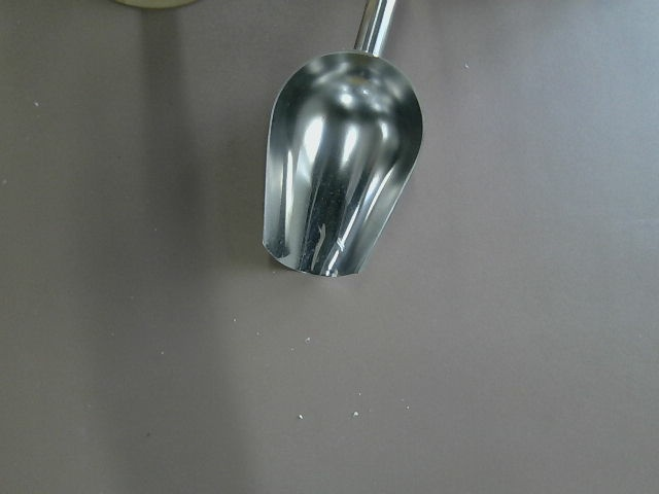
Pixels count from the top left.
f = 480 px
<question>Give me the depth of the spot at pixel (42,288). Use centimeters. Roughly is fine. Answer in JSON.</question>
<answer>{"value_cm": 32}</answer>
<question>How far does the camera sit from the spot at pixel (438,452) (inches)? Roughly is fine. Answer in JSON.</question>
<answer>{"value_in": 14}</answer>
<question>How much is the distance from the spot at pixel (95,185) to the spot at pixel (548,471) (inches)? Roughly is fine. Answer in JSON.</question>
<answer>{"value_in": 15}</answer>
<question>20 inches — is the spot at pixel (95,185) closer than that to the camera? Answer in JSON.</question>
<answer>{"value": true}</answer>
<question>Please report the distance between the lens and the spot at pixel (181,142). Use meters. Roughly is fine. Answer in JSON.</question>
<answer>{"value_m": 0.33}</answer>
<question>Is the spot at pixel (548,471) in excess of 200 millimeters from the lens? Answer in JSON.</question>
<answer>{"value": true}</answer>
